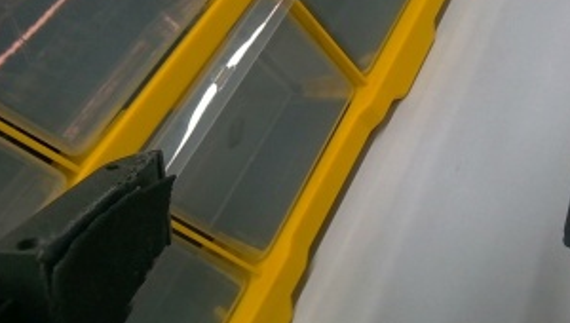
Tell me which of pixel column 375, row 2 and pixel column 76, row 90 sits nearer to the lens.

pixel column 76, row 90

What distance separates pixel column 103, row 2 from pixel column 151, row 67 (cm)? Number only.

2.9

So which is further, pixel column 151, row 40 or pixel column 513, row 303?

pixel column 151, row 40

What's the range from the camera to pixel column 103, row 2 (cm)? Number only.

16.1

